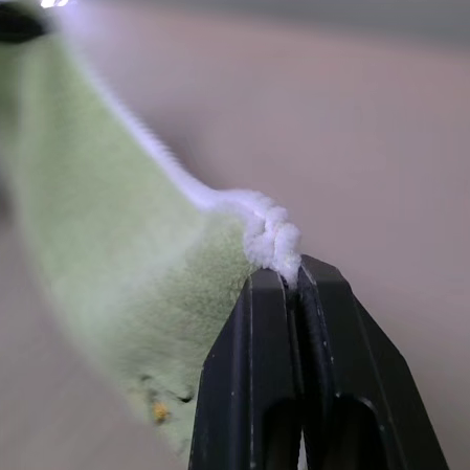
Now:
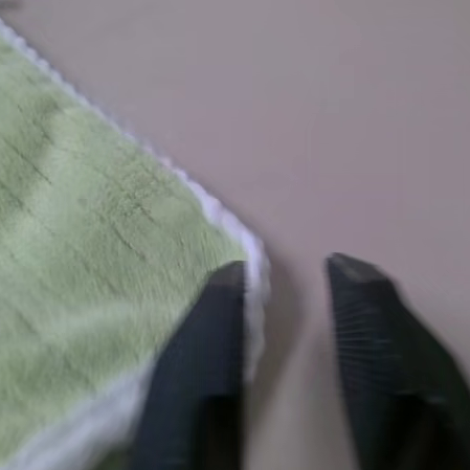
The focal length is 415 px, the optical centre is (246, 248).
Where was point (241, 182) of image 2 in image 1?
hidden
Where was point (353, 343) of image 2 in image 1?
on the gripper
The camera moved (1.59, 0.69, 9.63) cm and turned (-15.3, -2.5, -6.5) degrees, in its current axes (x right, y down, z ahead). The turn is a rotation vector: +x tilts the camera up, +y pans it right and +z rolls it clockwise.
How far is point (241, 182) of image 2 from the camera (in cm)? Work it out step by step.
Match in image 1: hidden, so can't triangulate
Estimated depth ≈ 14.1 cm
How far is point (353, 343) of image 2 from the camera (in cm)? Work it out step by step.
Match in image 1: it moves with the camera, so can't triangulate
Estimated depth ≈ 7.9 cm
